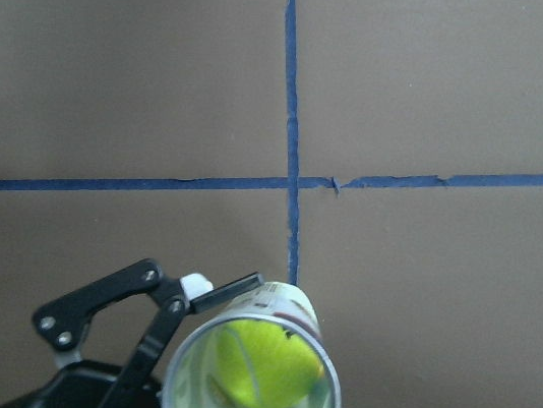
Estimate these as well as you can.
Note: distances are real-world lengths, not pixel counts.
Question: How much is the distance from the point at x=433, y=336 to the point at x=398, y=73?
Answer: Roughly 22.8 centimetres.

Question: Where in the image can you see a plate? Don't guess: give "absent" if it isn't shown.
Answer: absent

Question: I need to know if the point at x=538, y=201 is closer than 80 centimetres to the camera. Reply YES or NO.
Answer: YES.

